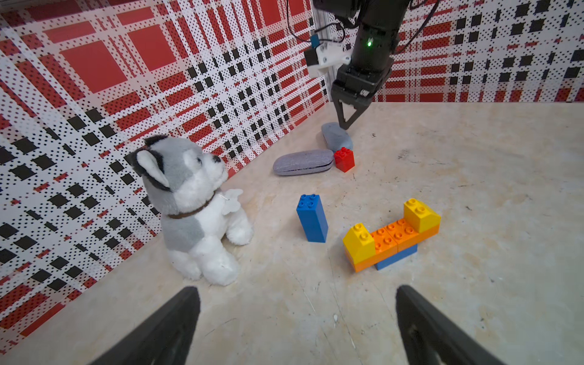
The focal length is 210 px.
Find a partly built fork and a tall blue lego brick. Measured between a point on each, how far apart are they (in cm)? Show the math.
Partly built fork: pixel (391, 237), depth ≈ 28.1 cm
Tall blue lego brick: pixel (312, 218), depth ≈ 32.2 cm
Gap in the image plane ≈ 10.6 cm
Depth gap = 32.2 - 28.1 = 4.1 cm
Distance = √(gap in the image plane² + depth gap²) = √(10.6² + 4.1²) = 11.4 cm
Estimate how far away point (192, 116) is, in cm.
55.0
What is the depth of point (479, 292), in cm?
23.9
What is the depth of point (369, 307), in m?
0.262
